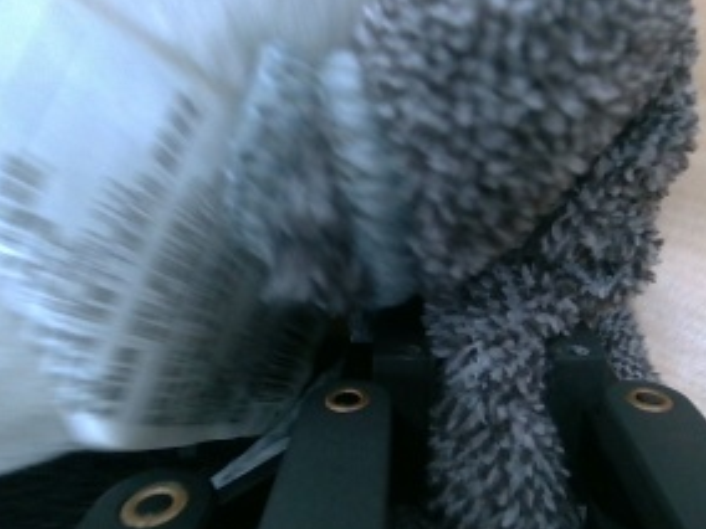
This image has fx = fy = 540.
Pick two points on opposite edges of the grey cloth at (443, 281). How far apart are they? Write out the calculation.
Actual size ≈ 6.0 cm
Endpoints: (274, 281), (645, 281)
Size in the image = 645 - 274 = 371 px
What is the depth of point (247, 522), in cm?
6.5
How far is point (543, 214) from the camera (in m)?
0.08
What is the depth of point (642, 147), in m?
0.08
